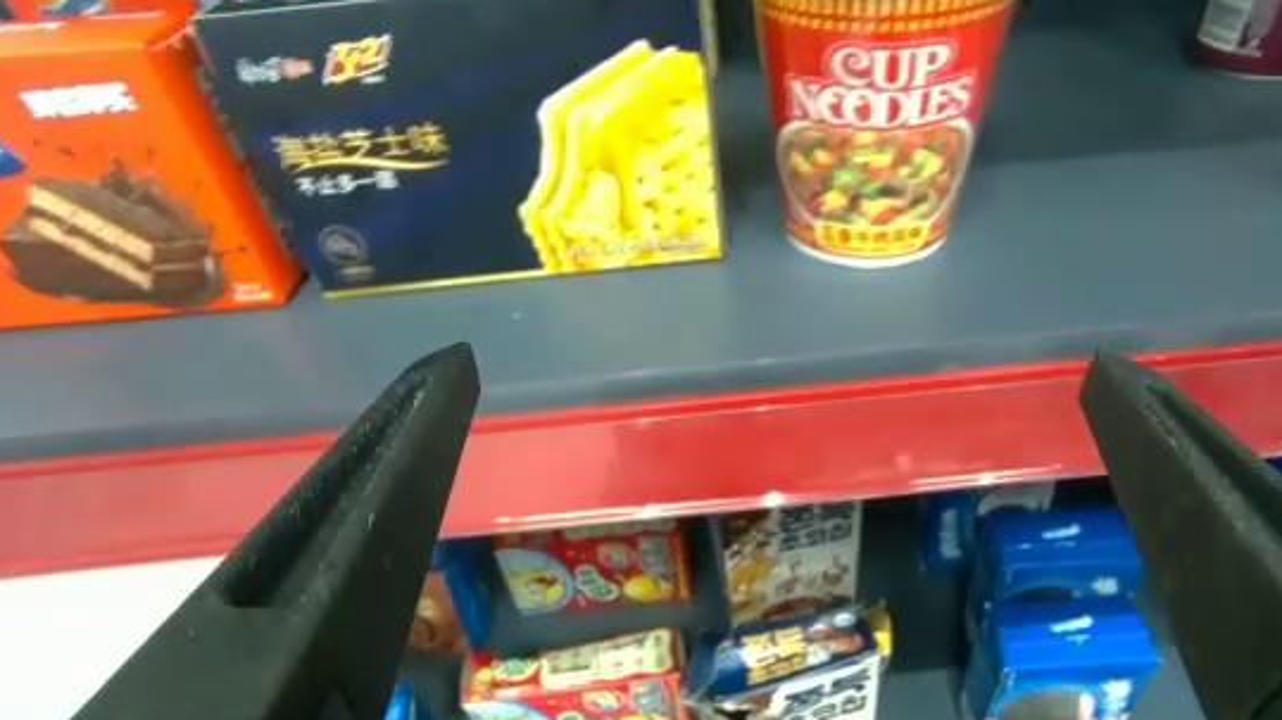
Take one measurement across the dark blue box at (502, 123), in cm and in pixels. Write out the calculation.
True size ≈ 16.3 cm
Endpoints: (242, 147), (711, 104)
Size in the image = √((711 - 242)² + (147 - 104)²) = 471 px
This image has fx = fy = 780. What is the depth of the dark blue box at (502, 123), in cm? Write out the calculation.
Depth = focal length × true size / size in the image = 780 × 16.3 / 471 = 27.0 cm
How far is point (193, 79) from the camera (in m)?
0.255
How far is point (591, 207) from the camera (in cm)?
28.8
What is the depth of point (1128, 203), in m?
0.324
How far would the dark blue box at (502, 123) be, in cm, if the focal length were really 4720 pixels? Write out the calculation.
Depth = focal length × true size / size in the image = 4720 × 16.3 / 471 = 163.3 cm
